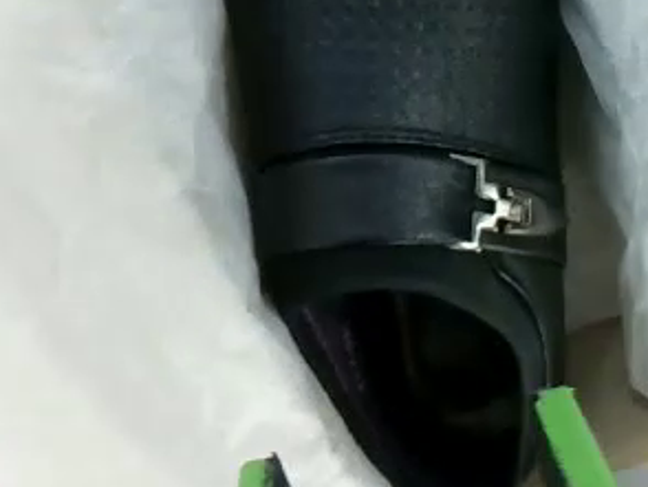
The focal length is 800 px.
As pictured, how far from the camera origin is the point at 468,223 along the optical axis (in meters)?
0.202

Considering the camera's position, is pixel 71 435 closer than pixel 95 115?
No

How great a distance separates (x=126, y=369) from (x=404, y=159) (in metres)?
0.102

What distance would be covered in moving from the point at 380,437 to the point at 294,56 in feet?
0.373

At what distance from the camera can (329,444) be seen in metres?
0.220

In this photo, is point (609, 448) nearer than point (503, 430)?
No

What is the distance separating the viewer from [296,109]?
20.3 cm

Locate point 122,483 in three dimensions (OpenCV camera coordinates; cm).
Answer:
(-7.1, 8.6, 27.0)

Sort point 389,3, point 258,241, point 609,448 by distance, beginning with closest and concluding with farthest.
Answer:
point 389,3 → point 258,241 → point 609,448

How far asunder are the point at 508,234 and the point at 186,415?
10.4cm

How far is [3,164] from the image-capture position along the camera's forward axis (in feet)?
0.682

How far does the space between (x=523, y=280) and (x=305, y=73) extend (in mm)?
80

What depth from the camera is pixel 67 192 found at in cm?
20.0

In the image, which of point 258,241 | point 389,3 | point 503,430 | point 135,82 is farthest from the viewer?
point 503,430

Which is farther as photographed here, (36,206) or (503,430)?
(503,430)

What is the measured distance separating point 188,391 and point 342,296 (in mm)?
53

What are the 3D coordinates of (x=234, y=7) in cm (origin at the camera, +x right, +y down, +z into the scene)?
(-2.4, -6.3, 20.8)

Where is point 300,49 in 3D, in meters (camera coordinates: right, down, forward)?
(-0.006, -0.049, 0.199)

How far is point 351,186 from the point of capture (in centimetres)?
20.0

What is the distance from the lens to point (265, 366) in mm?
207

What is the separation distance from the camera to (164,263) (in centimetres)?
19.7

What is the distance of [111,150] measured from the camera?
18.3 centimetres

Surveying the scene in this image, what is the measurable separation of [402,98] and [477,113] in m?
0.020
